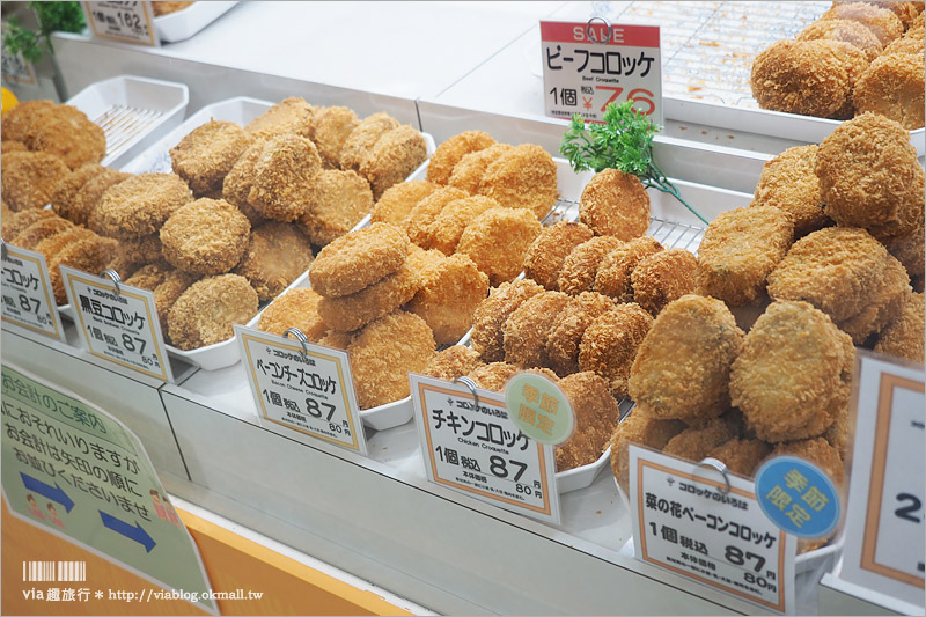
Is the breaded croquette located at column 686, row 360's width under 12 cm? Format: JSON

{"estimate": true}

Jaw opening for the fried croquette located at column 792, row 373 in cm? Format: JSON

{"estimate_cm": 8.3}

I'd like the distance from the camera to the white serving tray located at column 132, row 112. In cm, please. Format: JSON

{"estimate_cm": 150.7}

